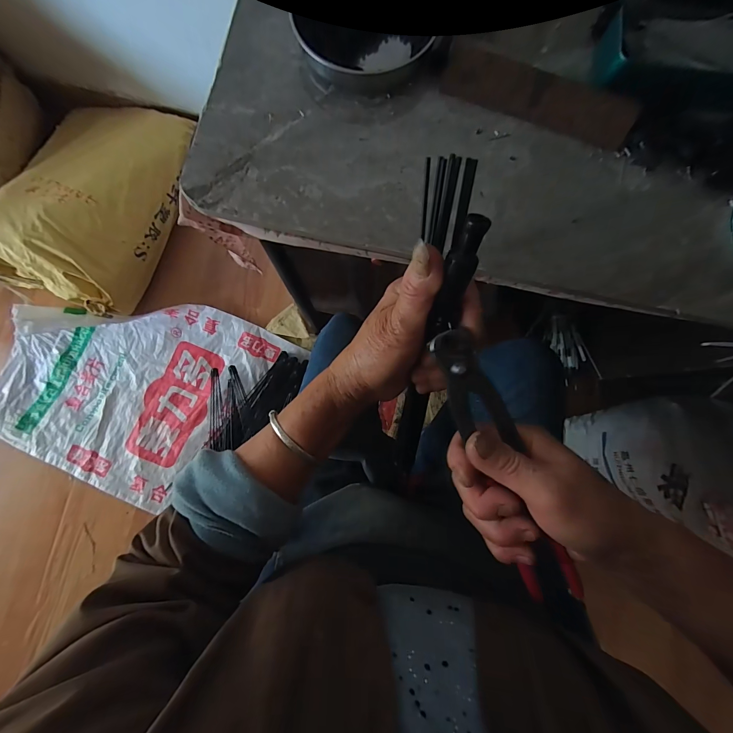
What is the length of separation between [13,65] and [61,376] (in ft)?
3.358

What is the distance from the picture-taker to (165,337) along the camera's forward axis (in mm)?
1099

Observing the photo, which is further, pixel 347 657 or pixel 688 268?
pixel 688 268

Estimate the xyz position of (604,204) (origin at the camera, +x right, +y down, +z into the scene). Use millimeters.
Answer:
(231, -157, 329)

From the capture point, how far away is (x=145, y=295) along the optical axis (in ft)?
3.597

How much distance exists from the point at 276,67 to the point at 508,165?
25.5cm

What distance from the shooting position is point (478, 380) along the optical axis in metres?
0.220

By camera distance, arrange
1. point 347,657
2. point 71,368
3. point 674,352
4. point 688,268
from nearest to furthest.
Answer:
point 347,657 → point 688,268 → point 674,352 → point 71,368

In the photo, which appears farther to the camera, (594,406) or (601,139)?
(594,406)

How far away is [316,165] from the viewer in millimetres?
327

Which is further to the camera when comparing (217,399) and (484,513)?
(217,399)

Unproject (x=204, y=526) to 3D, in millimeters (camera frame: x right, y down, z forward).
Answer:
(-111, 109, 232)

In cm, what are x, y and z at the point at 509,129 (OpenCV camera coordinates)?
(14.2, -23.5, 33.6)

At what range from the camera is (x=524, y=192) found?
1.071 ft

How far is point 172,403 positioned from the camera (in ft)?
3.496

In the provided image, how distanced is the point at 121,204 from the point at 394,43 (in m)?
0.975

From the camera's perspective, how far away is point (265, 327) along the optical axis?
111.1 centimetres

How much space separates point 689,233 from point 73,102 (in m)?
1.844

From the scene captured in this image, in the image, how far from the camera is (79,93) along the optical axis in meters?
1.220

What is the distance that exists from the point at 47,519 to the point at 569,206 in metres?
1.496

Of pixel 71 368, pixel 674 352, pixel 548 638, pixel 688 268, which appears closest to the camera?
pixel 548 638

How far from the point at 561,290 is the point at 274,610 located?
1.148 feet

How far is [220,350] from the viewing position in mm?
1090
